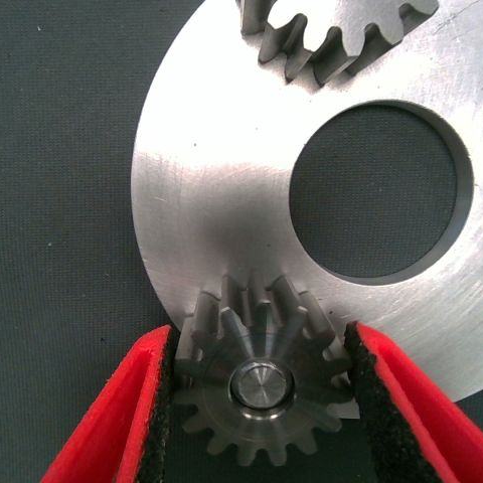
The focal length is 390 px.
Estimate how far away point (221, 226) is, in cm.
10.7
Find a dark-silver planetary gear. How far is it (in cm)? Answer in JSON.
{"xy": [261, 359], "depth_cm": 8.4}
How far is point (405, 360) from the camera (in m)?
0.080
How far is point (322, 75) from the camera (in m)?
0.093
